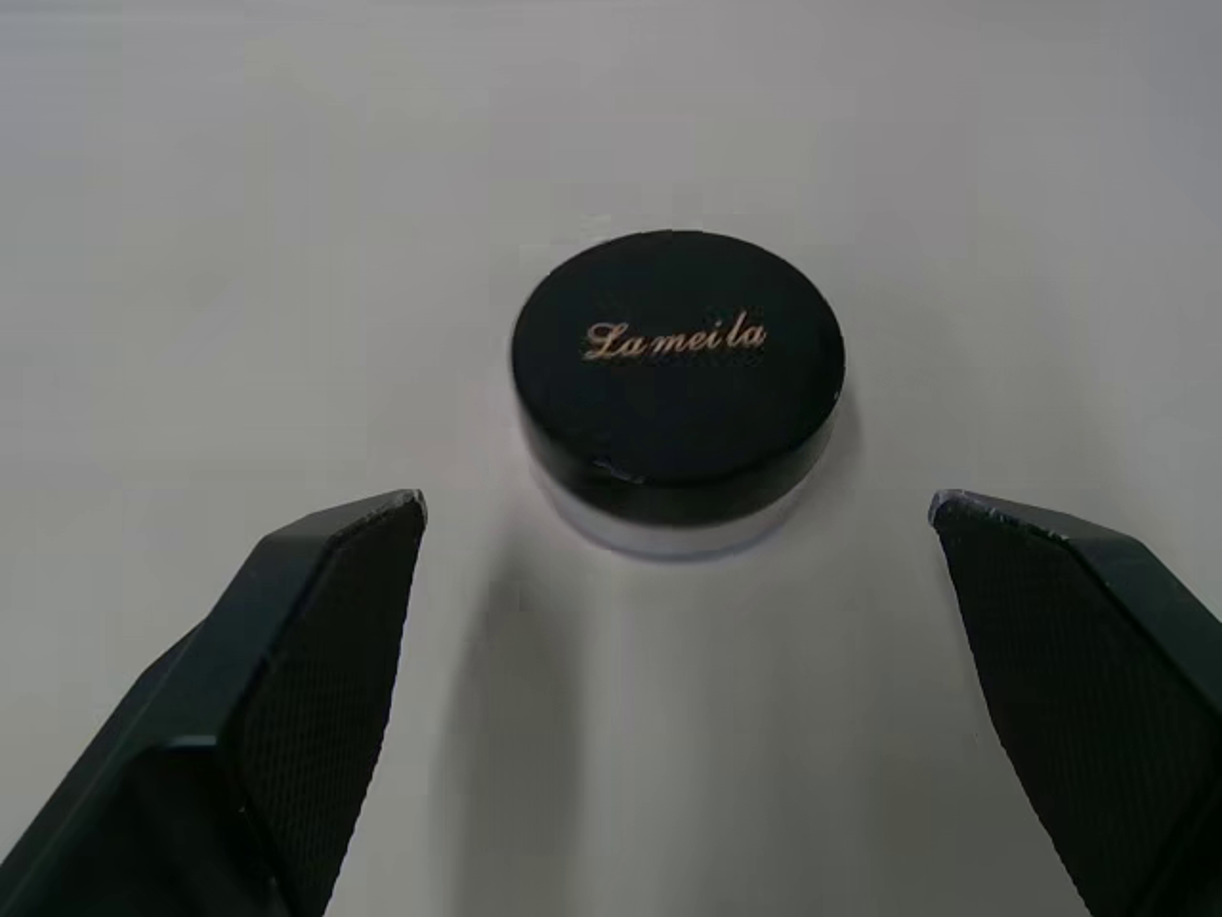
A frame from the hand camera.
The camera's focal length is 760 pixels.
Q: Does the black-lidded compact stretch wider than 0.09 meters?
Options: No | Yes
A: No
